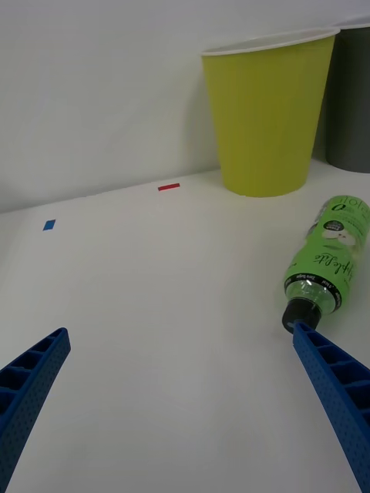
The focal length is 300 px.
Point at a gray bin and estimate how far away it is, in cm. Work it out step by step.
Position in the image: (348, 79)
Edge pixels: (348, 28), (348, 169)
Apparent size = 169 - 28 = 141 px
Actual size: about 23.2 cm
Distance = focal length * actual size / apparent size = 300 * 23.2 / 141 = 49.4 cm
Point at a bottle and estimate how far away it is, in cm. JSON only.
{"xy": [329, 257], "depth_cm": 30.1}
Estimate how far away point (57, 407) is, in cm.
28.4
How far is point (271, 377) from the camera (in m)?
0.27
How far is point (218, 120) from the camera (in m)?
0.51
